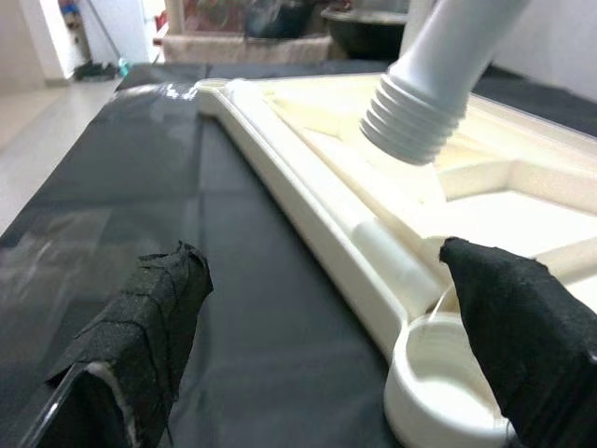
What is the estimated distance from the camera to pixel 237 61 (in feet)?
3.71

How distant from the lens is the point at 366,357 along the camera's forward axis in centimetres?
20.0

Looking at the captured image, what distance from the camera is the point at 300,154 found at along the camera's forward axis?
341 mm

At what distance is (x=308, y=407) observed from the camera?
0.579ft

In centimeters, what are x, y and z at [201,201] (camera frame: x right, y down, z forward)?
(-8.6, -2.1, 33.0)

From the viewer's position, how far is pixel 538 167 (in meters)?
0.35

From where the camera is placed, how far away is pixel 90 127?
47.0 centimetres

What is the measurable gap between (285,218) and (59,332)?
6.76 inches

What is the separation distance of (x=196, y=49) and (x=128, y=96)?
0.61m

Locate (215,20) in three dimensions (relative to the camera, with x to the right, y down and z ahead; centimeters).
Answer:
(-24.9, -60.0, 110.3)

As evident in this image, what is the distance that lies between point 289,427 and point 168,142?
14.18 inches

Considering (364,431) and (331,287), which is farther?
(331,287)

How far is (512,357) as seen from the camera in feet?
0.24

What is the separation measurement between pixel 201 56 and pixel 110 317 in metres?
1.19

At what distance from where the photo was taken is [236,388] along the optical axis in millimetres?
183

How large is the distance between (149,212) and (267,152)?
0.377ft

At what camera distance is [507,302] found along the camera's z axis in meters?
0.08

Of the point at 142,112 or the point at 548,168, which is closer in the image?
the point at 548,168

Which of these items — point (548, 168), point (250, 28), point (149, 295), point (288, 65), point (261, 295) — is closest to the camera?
point (149, 295)

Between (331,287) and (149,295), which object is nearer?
(149,295)

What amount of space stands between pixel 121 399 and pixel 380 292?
16.1 cm

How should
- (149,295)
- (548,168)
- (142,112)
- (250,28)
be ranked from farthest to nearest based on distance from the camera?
(250,28)
(142,112)
(548,168)
(149,295)

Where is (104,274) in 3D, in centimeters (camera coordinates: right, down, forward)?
(-12.7, 3.2, 24.6)
